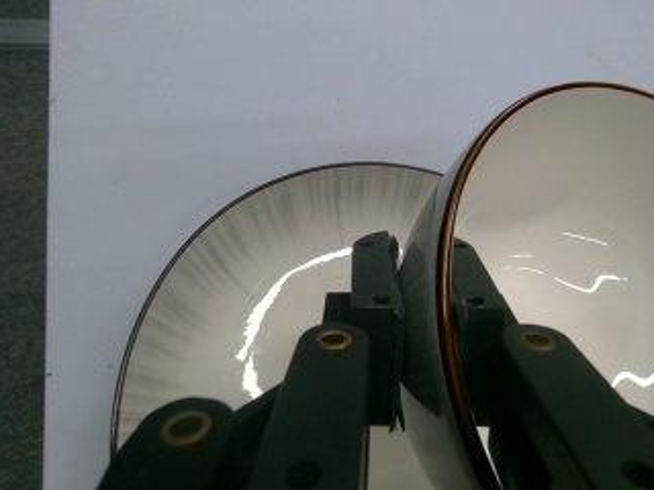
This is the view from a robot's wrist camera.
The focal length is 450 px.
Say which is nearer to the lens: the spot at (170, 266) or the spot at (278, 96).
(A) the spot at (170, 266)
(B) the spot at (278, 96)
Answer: (A) the spot at (170, 266)
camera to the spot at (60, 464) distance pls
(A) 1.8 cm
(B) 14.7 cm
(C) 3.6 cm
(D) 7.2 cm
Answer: (B) 14.7 cm
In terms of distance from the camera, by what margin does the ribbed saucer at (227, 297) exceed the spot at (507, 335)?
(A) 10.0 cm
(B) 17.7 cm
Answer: (A) 10.0 cm
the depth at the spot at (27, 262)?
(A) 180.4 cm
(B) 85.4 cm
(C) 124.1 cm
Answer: (B) 85.4 cm
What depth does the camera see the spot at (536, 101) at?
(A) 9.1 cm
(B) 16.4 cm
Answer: (A) 9.1 cm
